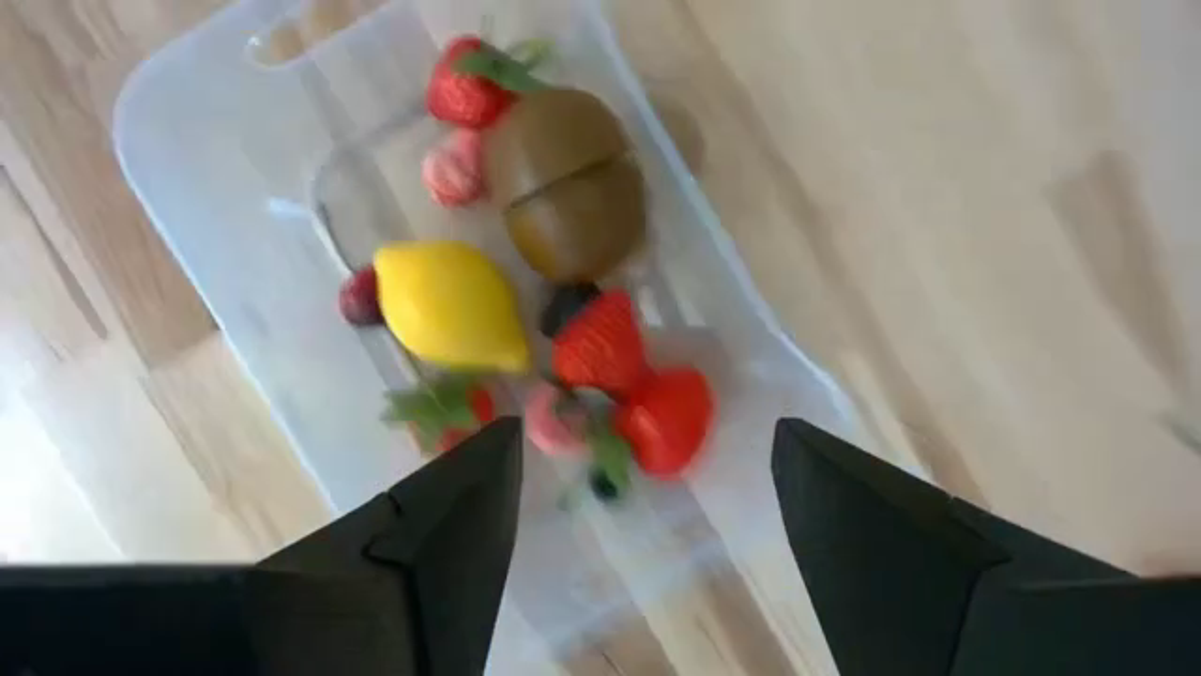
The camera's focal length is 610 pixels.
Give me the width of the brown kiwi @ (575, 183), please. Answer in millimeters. 45 mm
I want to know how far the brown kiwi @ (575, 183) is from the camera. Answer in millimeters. 189 mm
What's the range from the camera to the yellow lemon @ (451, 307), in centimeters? 20.5 cm
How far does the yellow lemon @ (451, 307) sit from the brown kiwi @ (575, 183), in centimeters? 5.9 cm
